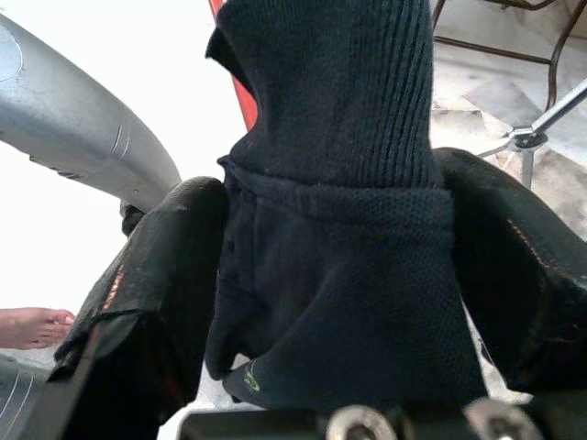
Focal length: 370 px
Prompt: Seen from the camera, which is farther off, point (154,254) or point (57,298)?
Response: point (57,298)

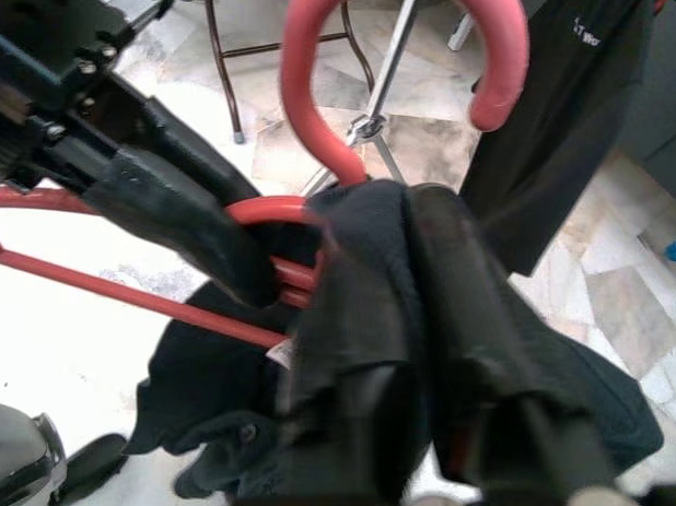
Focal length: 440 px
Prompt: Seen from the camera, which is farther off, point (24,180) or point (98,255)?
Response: point (98,255)

